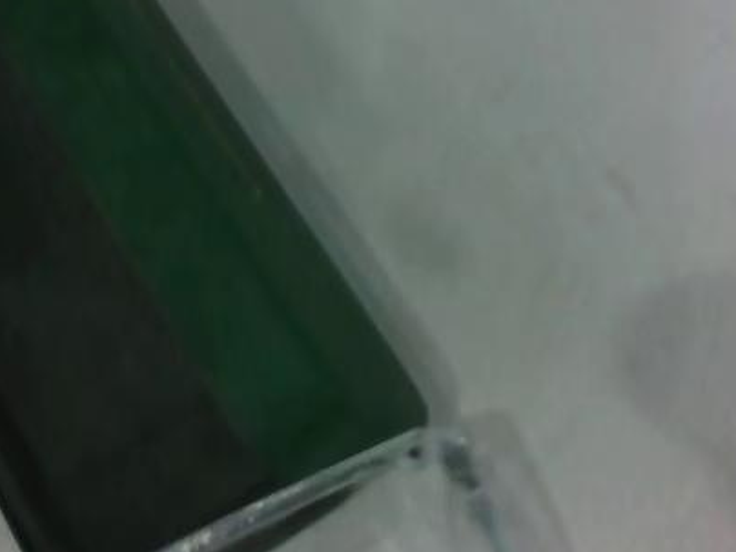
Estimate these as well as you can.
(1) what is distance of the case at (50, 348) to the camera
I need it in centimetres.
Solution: About 23.6cm.
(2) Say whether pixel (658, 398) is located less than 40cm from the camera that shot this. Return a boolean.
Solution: true
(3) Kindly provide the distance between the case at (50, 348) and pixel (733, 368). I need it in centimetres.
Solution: The distance is about 14.5cm.
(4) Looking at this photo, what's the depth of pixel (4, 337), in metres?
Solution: 0.238m from the camera.
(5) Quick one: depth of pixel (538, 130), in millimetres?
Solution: The depth is 257mm.
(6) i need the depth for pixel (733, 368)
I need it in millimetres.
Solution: Depth: 238mm.
